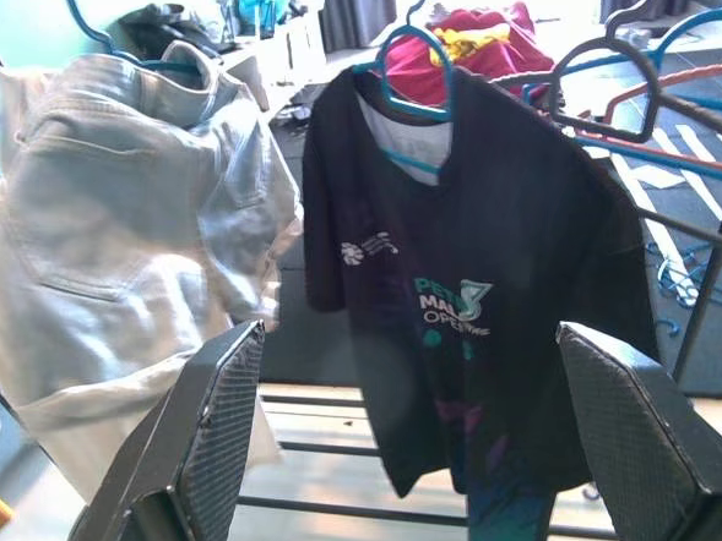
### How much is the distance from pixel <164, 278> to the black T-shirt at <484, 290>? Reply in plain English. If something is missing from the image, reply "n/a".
As the crow flies, pixel <164, 278> to the black T-shirt at <484, 290> is 28.7 centimetres.

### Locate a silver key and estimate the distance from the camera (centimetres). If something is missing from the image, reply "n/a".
n/a

